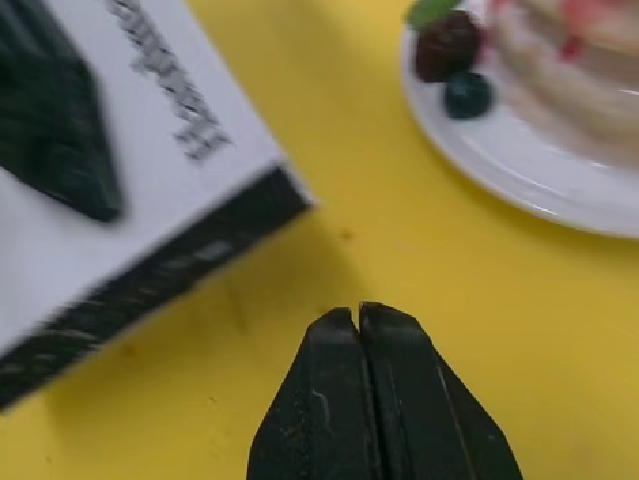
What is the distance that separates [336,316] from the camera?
3.43 inches

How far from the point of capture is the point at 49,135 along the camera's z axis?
0.102 meters

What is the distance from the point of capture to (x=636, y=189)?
12.9 centimetres

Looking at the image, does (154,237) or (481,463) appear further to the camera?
(154,237)

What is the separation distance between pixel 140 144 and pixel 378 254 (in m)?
0.066

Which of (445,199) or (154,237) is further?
(445,199)

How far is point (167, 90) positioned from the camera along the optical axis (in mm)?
111

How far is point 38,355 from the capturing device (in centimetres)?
11.0

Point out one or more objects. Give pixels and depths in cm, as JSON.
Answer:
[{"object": "matchbox", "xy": [170, 195], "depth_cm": 10.6}]

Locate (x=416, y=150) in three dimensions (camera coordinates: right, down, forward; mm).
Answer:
(28, -26, 156)

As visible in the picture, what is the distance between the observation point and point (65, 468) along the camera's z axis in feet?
0.397

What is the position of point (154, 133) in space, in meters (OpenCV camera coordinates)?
(-0.034, -0.022, 0.109)

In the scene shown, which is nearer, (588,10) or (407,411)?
(407,411)

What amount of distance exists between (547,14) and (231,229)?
0.285 ft

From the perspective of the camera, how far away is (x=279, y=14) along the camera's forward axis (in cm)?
19.0

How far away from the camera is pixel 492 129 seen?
142mm

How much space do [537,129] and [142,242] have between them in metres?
0.102

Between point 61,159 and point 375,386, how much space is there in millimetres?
76
